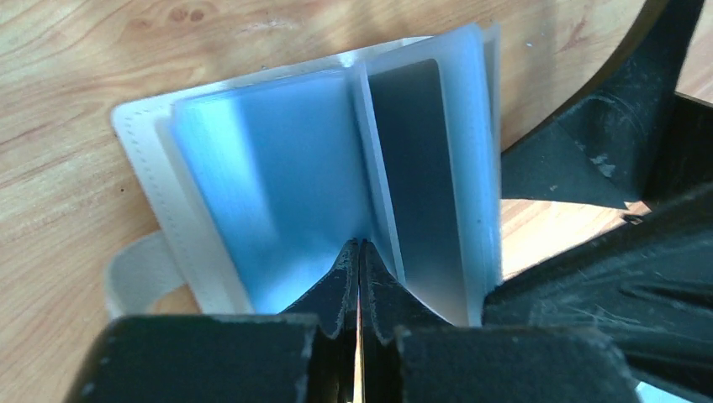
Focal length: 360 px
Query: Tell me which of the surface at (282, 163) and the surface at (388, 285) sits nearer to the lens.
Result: The surface at (388, 285).
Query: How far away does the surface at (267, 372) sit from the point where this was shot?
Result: 0.031 metres.
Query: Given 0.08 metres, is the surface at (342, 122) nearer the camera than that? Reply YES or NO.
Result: NO.
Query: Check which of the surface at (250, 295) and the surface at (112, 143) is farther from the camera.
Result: The surface at (250, 295).
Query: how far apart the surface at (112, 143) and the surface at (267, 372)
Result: 0.113 metres.
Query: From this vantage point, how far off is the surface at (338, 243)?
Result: 0.143 metres.
